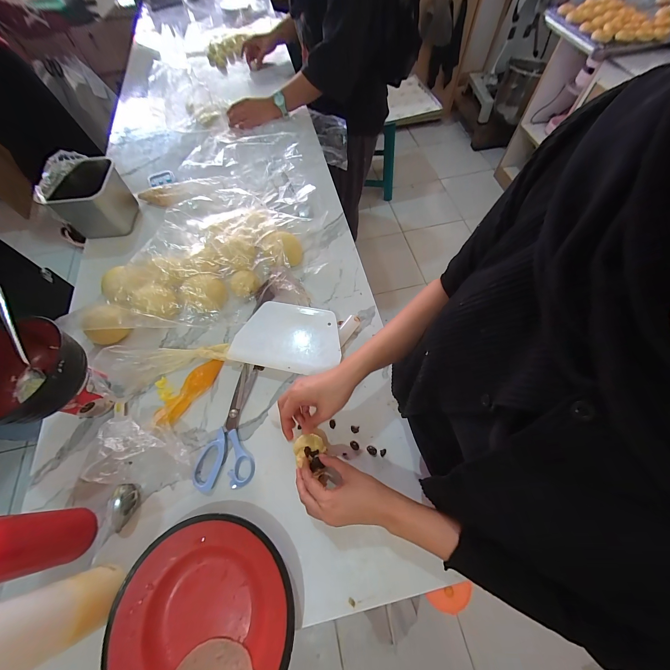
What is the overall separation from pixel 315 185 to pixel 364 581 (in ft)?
2.415

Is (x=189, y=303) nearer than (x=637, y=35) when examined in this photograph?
Yes

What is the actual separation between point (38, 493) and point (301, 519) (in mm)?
392

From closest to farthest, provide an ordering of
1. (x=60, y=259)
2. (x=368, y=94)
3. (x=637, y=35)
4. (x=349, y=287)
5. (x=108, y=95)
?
(x=349, y=287), (x=368, y=94), (x=637, y=35), (x=108, y=95), (x=60, y=259)

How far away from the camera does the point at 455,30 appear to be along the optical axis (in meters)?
1.752

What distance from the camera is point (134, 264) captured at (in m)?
0.517

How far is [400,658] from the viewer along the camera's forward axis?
97.3 centimetres

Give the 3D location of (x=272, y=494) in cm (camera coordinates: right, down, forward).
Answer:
(-9.2, 23.6, 42.0)

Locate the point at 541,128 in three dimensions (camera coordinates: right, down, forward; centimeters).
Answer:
(122.5, -122.1, 168.3)

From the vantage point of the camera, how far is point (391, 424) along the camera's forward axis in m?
0.448

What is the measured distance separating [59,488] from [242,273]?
436 millimetres

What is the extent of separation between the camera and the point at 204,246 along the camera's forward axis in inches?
22.26

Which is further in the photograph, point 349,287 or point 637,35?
point 637,35

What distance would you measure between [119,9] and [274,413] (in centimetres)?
228.3

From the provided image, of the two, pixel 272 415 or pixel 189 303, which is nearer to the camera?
pixel 272 415

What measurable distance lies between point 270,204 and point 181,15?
1.523 m

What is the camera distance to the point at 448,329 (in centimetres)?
26.1

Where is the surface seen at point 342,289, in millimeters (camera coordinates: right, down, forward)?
(15, -91, 569)

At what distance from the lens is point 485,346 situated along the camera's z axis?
22.8cm

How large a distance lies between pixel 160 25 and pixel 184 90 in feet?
3.913

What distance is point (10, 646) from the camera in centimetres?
24.4

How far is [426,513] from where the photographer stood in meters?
0.330

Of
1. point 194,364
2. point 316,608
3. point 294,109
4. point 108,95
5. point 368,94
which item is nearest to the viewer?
point 316,608
